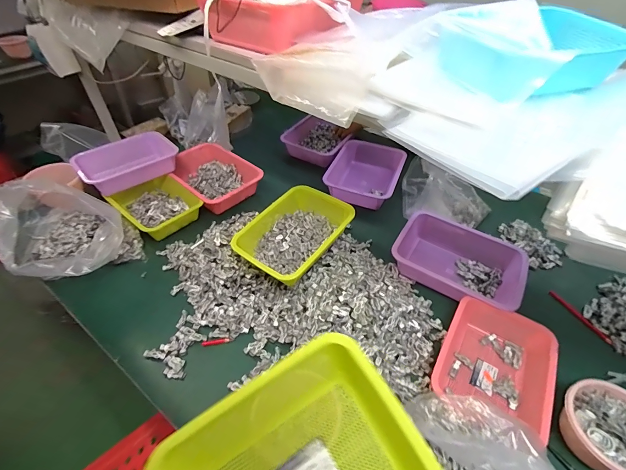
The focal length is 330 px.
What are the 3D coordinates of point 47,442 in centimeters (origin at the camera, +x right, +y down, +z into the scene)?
(-91.3, 71.5, 112.0)

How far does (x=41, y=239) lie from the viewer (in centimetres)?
80.3

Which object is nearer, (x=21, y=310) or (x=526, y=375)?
(x=526, y=375)

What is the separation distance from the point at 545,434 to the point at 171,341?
0.709m

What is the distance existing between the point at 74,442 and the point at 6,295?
0.645 m

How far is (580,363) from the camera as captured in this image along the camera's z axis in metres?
0.693

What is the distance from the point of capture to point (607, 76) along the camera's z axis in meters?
0.495

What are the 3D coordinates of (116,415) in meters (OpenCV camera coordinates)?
(-0.733, 0.674, 1.213)

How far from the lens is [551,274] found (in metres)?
0.866

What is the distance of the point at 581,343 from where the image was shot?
724mm

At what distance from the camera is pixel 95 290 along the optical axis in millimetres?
846

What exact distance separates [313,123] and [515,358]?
1034 mm

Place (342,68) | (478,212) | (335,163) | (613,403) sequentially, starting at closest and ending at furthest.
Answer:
1. (342,68)
2. (613,403)
3. (478,212)
4. (335,163)

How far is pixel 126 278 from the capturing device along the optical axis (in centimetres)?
84.0

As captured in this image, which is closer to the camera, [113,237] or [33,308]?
[113,237]

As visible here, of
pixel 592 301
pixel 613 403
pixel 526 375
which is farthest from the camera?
pixel 592 301

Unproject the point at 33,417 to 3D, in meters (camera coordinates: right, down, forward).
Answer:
(-0.986, 0.643, 1.151)

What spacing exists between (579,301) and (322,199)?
2.258 ft

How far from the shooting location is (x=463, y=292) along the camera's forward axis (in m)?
0.775

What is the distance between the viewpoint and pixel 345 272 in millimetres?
742

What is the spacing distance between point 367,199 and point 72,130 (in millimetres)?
960

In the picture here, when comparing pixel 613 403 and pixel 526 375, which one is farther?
pixel 526 375

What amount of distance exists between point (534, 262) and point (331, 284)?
58.8 centimetres
